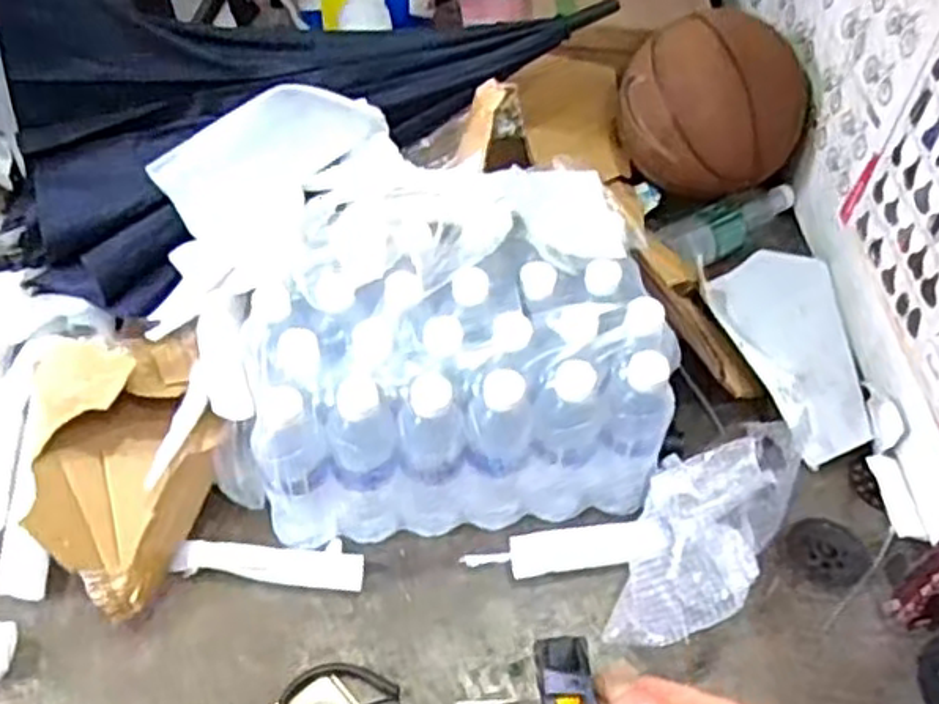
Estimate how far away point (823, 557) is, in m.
0.90
